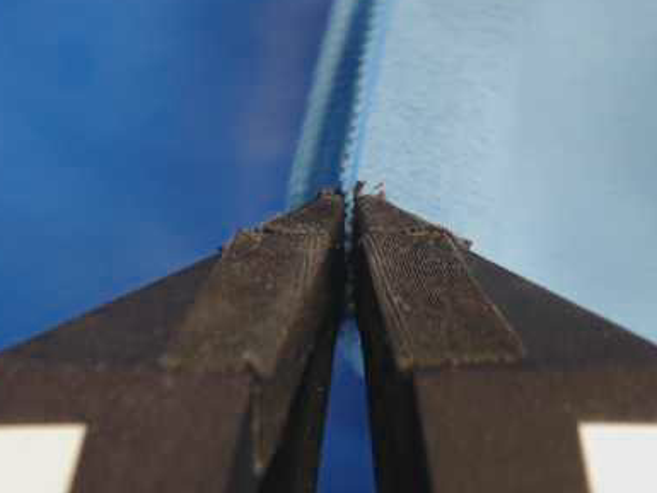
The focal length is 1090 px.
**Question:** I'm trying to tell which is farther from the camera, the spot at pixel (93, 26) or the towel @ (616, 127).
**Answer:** spot at pixel (93, 26)

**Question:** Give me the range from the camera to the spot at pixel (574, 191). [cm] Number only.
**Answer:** 24.4

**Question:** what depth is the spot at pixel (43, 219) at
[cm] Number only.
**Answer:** 26.7

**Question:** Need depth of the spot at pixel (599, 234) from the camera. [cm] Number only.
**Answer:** 24.0

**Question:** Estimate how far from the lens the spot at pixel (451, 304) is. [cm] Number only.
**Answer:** 10.0

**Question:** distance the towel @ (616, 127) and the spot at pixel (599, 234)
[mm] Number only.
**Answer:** 27

